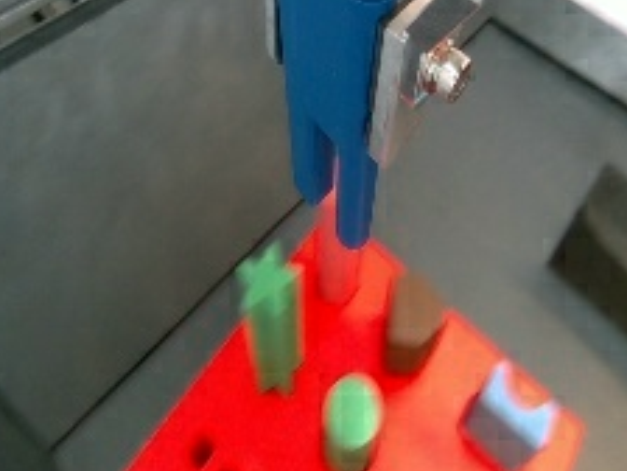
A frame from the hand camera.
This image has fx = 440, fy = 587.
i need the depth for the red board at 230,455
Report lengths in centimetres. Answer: 30.1 cm.
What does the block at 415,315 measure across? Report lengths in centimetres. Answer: 3.7 cm.
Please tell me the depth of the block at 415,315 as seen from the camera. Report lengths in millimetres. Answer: 297 mm.
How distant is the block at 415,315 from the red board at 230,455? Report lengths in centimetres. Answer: 14.6 cm.
